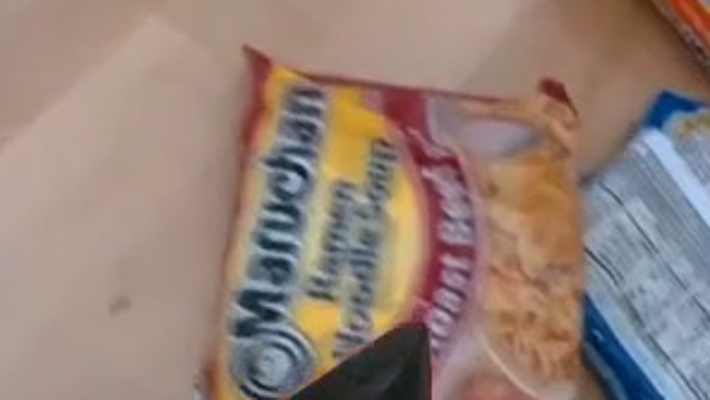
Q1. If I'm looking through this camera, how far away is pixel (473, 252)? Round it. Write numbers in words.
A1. nine inches

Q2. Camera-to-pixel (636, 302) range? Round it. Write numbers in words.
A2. nine inches

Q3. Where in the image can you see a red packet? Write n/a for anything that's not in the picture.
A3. (389, 271)

